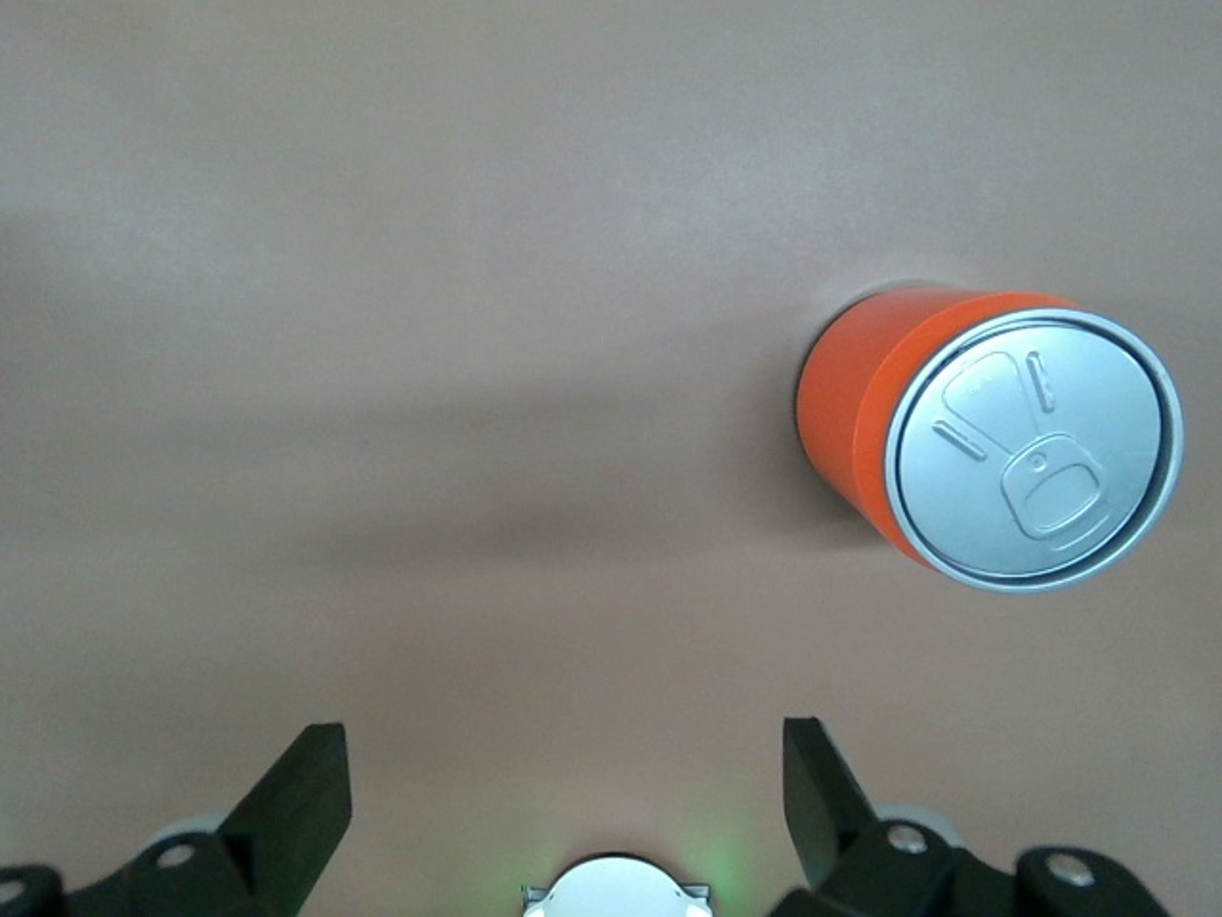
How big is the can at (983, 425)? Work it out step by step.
Physical size ≈ 24.6 cm
Endpoints: (815, 345), (1161, 511)
Size in pixels = sqrt((1161 - 815)^2 + (511 - 345)^2) = 384 px
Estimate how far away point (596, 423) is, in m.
0.62
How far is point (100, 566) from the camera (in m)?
0.66
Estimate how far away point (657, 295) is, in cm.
59.1
